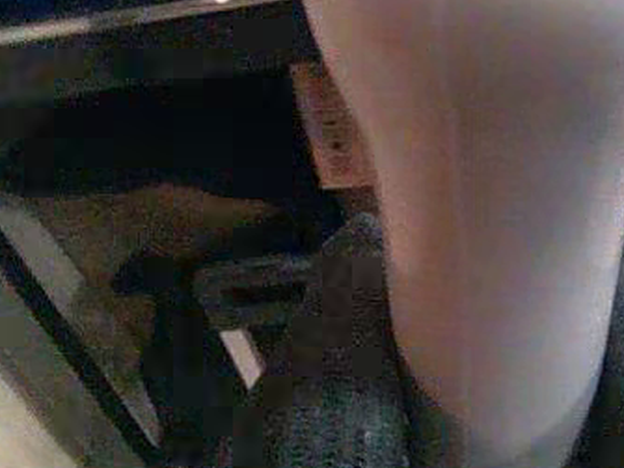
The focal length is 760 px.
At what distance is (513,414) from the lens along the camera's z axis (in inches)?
2.54

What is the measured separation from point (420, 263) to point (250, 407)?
1.9 centimetres

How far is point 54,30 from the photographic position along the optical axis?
0.619 meters

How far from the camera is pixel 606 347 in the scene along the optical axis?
0.066m

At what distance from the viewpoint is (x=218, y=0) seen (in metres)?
0.570

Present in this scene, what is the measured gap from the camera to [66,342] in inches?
38.23

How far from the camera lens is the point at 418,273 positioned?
0.060 metres

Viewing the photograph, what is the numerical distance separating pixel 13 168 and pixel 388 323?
929mm

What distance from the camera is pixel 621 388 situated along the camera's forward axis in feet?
0.205

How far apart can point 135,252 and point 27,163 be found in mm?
164

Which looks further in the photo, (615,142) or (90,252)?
(90,252)

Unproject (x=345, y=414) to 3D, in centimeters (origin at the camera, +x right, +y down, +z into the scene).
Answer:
(0.3, 1.5, 6.2)

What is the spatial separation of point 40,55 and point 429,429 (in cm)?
63.1

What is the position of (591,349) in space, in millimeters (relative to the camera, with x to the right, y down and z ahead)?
(24, 10, 62)

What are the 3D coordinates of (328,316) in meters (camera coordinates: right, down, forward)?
(0.002, 0.008, 0.071)

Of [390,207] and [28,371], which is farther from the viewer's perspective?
[28,371]

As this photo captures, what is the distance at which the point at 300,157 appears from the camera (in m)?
0.817

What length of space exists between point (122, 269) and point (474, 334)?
0.974 m

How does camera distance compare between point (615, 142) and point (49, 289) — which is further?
point (49, 289)

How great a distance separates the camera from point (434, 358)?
0.210ft
